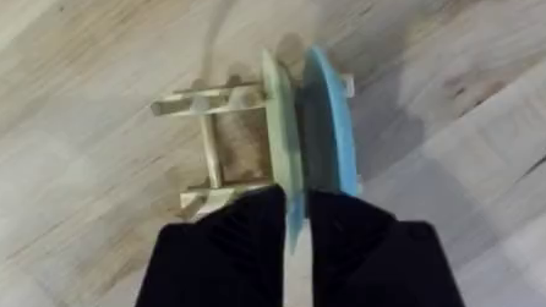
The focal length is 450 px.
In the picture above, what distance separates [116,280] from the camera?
1.124 ft

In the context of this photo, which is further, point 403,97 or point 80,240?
point 80,240

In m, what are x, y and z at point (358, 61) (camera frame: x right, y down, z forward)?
(0.058, -0.063, 0.304)

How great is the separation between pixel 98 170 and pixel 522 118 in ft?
0.988

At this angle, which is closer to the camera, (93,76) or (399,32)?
(399,32)

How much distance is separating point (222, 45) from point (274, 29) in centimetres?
3.8

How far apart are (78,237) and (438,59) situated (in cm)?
29.0

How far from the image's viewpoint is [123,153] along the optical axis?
32.8 cm

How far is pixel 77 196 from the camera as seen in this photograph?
0.336 meters

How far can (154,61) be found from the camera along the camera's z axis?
1.039 ft

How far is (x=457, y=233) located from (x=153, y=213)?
22.1cm

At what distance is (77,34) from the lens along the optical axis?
319 millimetres

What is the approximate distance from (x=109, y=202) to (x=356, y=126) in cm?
18.8

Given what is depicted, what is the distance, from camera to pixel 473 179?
1.011 ft

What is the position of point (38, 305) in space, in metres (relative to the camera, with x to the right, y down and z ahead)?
(-0.181, 0.118, 0.352)

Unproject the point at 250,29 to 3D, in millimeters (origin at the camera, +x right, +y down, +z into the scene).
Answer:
(-15, -84, 307)

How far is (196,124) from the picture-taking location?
0.320 meters

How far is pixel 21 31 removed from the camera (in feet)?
1.056

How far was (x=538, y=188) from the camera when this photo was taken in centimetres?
30.5

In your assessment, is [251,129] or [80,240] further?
[80,240]

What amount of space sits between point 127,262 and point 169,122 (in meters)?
0.111
